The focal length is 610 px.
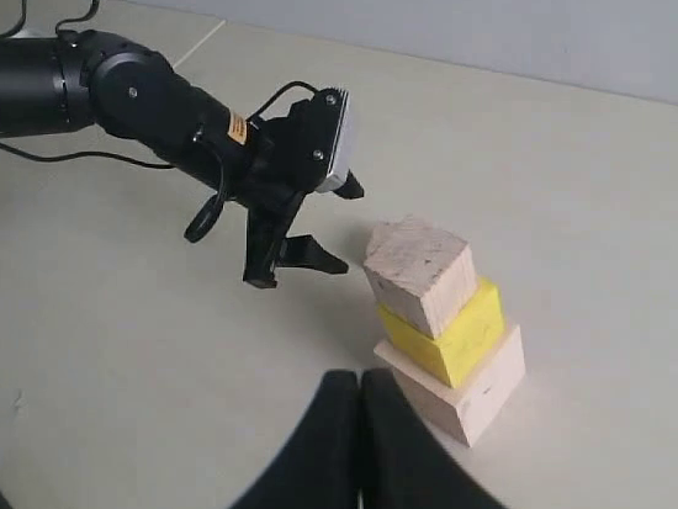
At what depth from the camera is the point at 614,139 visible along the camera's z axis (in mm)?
641

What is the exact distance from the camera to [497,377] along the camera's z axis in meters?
0.468

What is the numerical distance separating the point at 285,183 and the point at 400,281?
0.136 metres

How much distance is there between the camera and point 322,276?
64.7 centimetres

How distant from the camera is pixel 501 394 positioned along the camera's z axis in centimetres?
49.1

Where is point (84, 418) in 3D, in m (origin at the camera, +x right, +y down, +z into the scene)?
(-0.259, 0.167, 0.631)

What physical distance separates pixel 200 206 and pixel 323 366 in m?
0.305

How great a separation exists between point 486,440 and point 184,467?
0.272 metres

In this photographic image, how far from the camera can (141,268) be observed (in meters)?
0.740

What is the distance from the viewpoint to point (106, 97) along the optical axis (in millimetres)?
401

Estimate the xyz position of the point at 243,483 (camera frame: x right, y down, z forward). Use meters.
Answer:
(-0.083, 0.199, 0.536)

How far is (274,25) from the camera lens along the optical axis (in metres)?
0.994

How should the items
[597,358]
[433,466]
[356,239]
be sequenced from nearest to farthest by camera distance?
[433,466], [597,358], [356,239]

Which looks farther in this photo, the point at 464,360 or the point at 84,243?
the point at 84,243

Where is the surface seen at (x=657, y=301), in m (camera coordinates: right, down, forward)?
(0.272, 0.040, 0.518)

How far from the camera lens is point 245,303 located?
656 mm

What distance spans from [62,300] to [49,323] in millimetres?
32

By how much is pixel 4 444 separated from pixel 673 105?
0.786 meters

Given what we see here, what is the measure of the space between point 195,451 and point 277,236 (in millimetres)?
239

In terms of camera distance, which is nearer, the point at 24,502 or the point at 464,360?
the point at 464,360

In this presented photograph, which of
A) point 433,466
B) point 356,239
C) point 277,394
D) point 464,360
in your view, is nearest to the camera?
point 433,466

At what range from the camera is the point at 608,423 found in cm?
47.2

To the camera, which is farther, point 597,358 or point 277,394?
point 277,394
